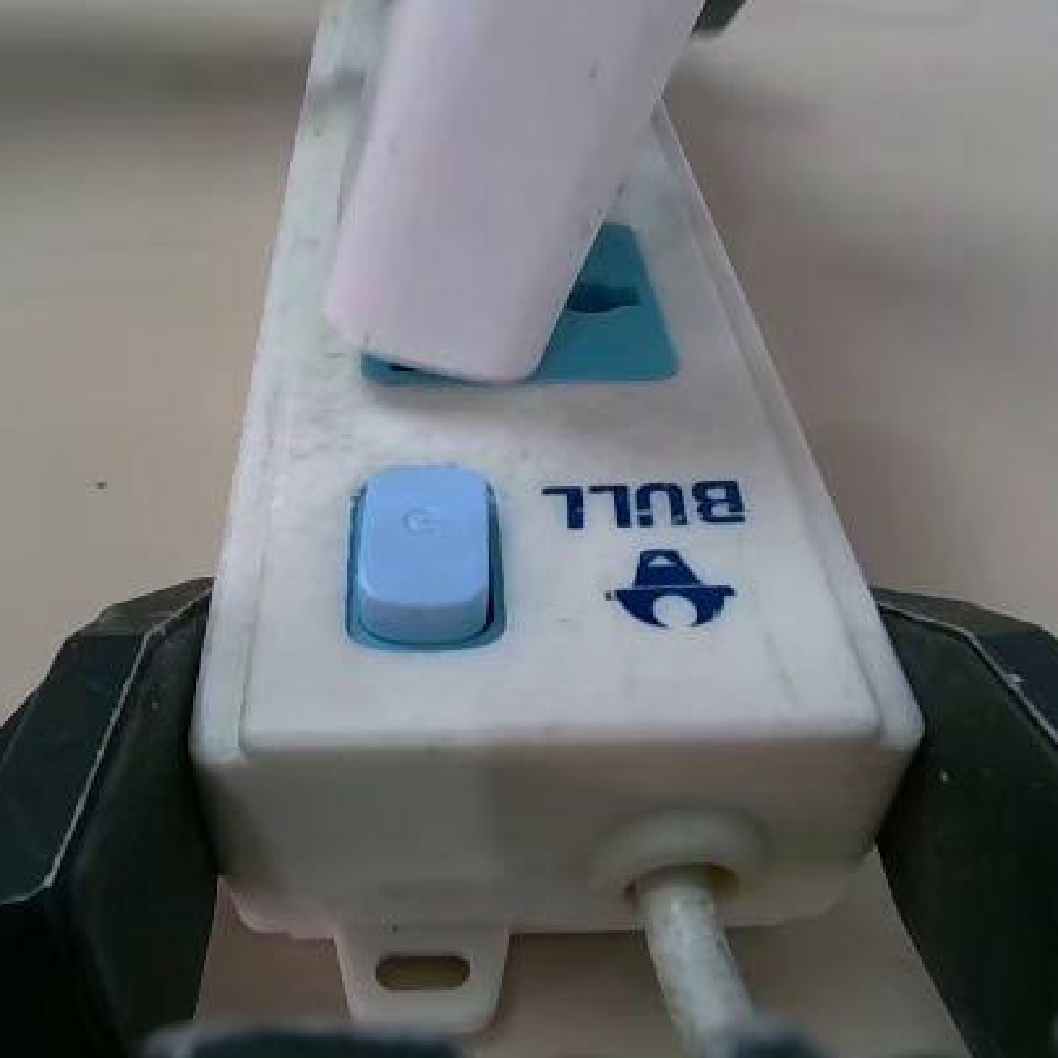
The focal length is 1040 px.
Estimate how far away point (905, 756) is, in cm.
7.6
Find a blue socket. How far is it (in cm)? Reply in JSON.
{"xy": [607, 343], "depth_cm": 10.6}
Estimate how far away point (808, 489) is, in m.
0.093
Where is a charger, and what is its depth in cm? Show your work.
Location: (515, 126)
Endpoints: (385, 48), (635, 160)
Size in the image = sqrt((635 - 385)^2 + (160 - 48)^2) = 274 px
True size ≈ 2.3 cm
Distance from the camera = focal length * true size / size in the image = 1040 * 2.3 / 274 = 8.7 cm
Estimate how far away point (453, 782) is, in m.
0.076
